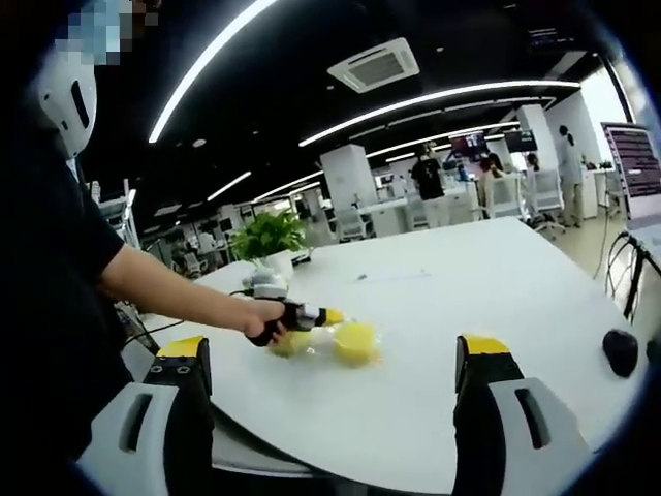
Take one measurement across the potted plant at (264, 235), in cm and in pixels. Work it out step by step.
True size ≈ 28.2 cm
Endpoints: (243, 227), (299, 249)
Size in pixels = √((299 - 243)² + (249 - 227)²) = 60 px
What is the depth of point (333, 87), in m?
2.601
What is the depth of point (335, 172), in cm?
588.0
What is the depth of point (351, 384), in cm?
29.5
